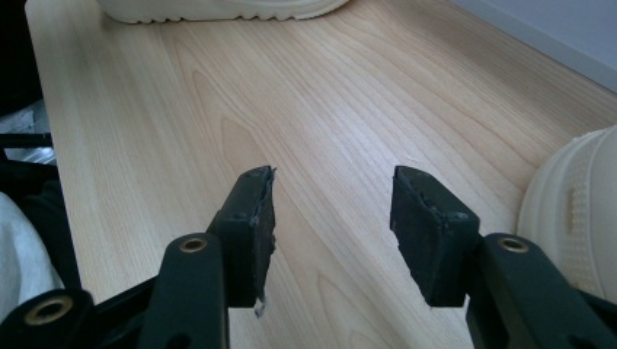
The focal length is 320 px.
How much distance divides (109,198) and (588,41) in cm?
31.2

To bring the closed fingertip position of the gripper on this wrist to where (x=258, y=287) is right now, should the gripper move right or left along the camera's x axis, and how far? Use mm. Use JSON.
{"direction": "left", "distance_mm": 21}

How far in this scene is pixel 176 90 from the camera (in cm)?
24.6

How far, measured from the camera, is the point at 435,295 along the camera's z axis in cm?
8.0

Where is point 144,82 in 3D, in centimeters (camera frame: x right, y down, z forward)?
(-13.3, -7.6, 25.7)

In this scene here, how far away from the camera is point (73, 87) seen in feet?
0.898

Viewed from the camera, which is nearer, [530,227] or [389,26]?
[530,227]

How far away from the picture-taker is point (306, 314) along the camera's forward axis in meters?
0.159

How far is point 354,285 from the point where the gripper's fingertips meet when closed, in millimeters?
70

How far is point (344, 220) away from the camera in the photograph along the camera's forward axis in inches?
6.92

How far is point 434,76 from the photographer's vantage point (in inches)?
7.99

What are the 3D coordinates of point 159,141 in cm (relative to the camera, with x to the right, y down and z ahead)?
(-10.7, -2.4, 22.8)

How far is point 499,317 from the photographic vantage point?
6.4cm

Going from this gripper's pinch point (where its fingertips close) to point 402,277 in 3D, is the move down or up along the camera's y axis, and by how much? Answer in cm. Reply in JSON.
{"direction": "down", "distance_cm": 4.3}

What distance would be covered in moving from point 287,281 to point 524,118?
0.531 ft

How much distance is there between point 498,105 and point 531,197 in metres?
0.063

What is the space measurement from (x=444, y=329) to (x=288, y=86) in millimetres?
173

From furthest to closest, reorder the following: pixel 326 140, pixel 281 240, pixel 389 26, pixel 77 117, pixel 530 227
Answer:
pixel 77 117 > pixel 389 26 > pixel 326 140 > pixel 281 240 > pixel 530 227

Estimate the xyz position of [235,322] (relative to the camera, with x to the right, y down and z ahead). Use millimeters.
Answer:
(-38, 77, 165)

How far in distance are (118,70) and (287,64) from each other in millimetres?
154

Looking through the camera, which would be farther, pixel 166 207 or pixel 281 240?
pixel 166 207

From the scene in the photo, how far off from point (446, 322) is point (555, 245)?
5.7cm

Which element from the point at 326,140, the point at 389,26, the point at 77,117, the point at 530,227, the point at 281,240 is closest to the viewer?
the point at 530,227

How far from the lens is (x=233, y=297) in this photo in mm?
78

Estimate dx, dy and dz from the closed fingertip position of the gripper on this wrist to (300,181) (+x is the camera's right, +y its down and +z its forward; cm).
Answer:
(-1.3, -0.5, 7.9)

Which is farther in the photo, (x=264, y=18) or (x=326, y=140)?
(x=264, y=18)

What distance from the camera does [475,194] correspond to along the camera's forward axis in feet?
0.547
